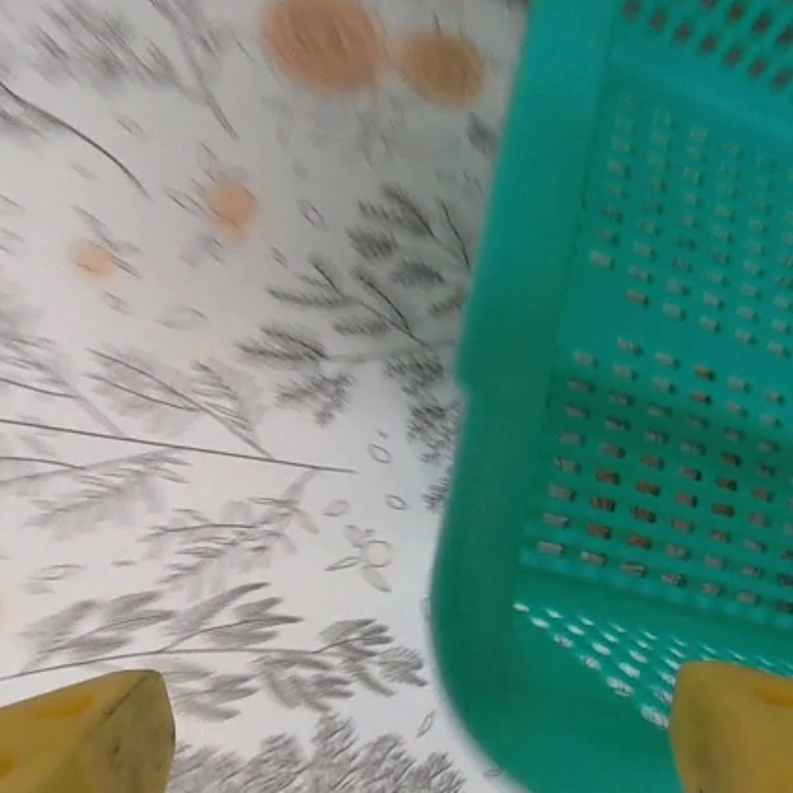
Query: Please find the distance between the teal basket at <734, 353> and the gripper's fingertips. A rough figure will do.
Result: 21 centimetres
